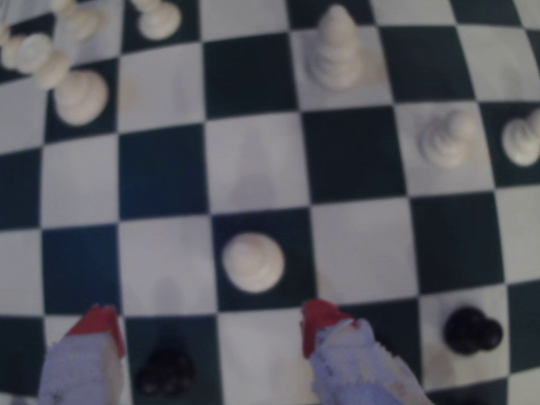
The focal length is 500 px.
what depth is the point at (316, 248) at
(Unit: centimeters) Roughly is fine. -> 18cm
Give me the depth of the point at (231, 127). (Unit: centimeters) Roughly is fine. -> 19cm
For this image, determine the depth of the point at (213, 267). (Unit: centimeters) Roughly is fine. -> 18cm
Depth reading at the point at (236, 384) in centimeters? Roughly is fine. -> 17cm
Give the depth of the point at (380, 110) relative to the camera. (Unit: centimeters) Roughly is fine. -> 19cm
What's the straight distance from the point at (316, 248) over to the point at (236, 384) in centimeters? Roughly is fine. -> 6cm
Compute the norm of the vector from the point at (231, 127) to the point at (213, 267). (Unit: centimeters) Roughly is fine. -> 5cm
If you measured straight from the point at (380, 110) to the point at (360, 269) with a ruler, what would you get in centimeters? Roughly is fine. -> 6cm
